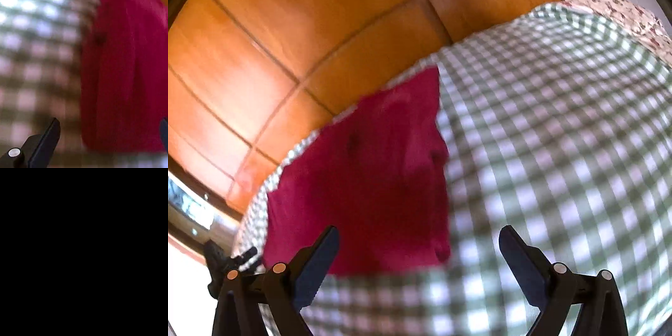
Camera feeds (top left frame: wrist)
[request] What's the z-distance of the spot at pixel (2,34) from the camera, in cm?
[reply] 14.0 centimeters or so.
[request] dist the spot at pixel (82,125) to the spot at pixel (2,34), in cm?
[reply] It's about 11.2 centimeters.
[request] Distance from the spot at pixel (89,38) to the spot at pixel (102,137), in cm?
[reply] 10.8 centimeters
